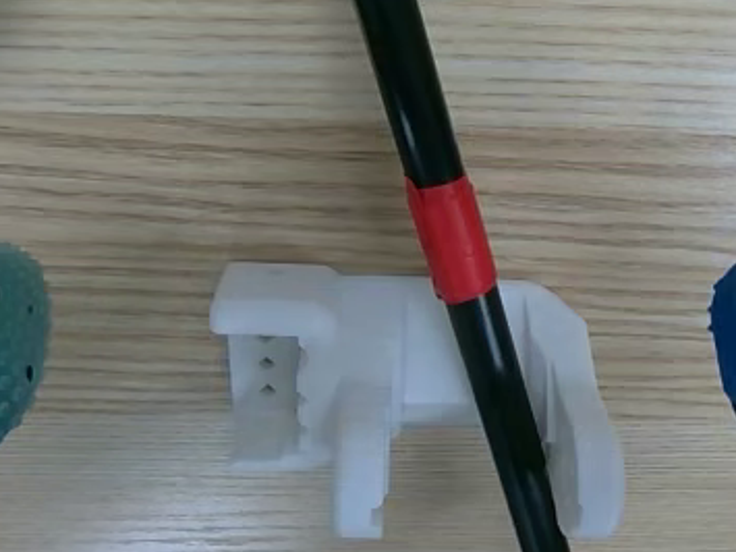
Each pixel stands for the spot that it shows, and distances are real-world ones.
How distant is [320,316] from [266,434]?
4.1cm

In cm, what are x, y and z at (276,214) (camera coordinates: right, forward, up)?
(-2.1, 19.4, 1.4)

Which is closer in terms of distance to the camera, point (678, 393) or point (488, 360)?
point (488, 360)

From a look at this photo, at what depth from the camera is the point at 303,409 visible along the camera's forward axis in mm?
184

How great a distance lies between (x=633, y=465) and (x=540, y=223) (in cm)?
8.4

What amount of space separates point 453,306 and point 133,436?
10.6 cm

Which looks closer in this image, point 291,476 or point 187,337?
point 187,337

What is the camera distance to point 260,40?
0.174 m

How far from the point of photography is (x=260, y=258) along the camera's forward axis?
0.199m

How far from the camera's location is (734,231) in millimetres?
192

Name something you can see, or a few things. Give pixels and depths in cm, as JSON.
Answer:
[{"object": "white holder", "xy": [399, 403], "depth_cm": 18.3}, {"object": "black rod", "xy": [399, 73], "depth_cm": 15.1}]

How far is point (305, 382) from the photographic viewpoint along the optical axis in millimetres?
182

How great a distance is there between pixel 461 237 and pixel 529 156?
3.6 centimetres

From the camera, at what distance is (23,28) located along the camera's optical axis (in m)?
0.174

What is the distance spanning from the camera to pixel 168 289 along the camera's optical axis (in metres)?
0.204

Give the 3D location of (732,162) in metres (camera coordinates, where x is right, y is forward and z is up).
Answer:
(0.086, 0.183, 0.027)

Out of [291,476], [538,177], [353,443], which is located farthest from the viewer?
[291,476]

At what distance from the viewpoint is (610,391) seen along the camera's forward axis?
0.709 ft
